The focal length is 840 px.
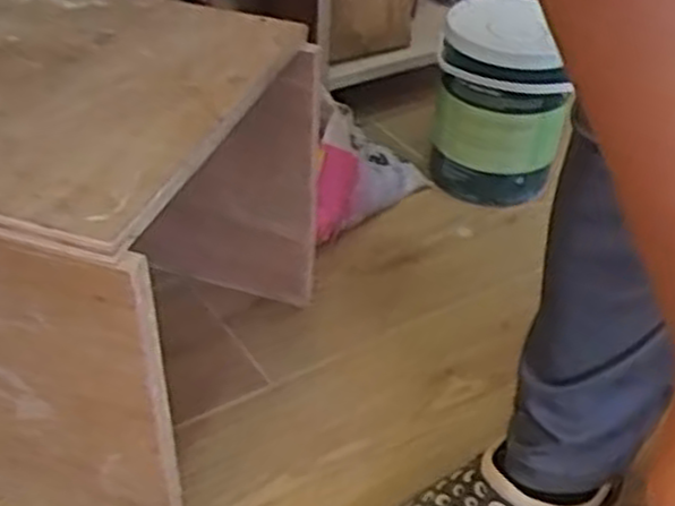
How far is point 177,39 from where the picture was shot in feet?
2.332

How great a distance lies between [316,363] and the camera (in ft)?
2.904

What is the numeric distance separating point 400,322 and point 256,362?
0.171m

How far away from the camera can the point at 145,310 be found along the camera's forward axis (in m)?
0.540

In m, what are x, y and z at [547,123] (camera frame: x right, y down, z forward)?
(0.263, -0.160, 1.071)

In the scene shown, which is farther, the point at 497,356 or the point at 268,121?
the point at 497,356

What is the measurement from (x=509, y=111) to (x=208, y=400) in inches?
19.59

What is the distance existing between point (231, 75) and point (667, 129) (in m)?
0.402

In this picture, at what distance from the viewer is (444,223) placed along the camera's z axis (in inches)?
41.94

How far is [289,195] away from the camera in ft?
2.766

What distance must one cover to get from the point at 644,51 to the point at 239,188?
579 mm

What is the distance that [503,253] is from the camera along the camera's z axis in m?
1.030

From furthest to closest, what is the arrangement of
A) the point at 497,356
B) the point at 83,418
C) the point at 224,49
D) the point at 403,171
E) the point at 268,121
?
1. the point at 403,171
2. the point at 497,356
3. the point at 268,121
4. the point at 224,49
5. the point at 83,418

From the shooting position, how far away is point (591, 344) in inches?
24.33

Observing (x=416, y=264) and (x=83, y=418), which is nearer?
(x=83, y=418)

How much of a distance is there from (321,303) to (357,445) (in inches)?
7.81

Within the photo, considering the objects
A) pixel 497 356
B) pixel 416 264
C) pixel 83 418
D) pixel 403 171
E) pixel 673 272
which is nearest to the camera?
pixel 673 272

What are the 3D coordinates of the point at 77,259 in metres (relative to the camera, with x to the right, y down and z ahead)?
(-0.160, 0.005, 0.517)

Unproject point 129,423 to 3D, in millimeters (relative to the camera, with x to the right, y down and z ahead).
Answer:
(-153, 126, 612)

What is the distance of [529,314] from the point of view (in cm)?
94.0

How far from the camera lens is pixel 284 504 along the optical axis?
0.742m

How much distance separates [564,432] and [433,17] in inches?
32.52

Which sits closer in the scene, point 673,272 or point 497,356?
point 673,272
